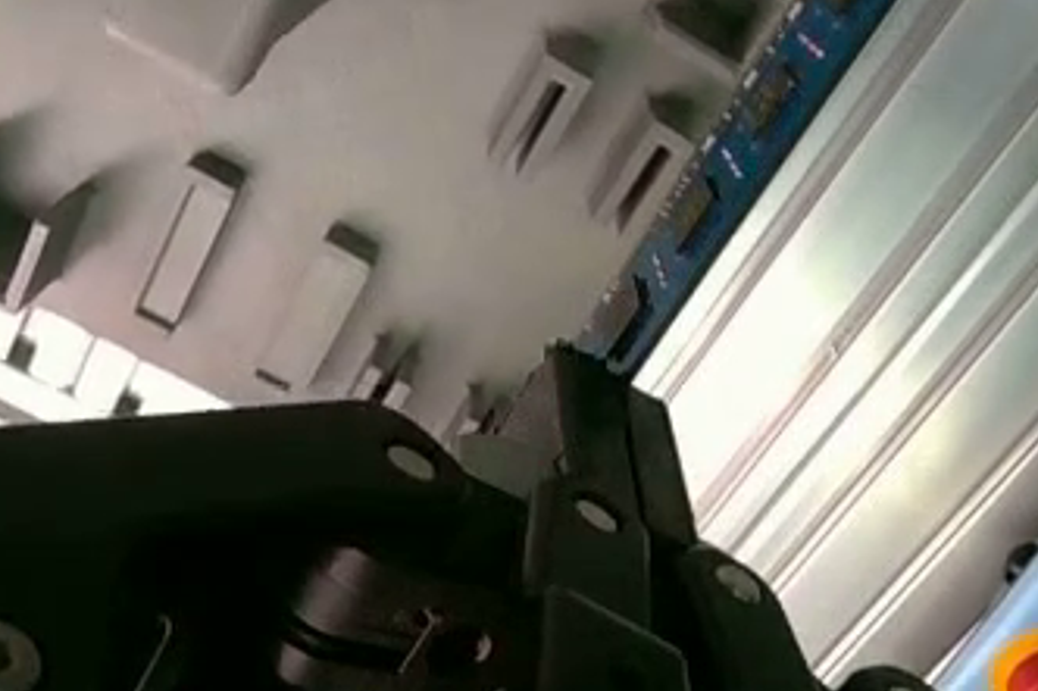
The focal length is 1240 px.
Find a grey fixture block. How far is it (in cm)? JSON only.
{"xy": [211, 176], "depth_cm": 37.8}
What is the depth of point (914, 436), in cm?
43.3
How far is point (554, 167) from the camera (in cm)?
38.3
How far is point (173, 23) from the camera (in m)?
0.236
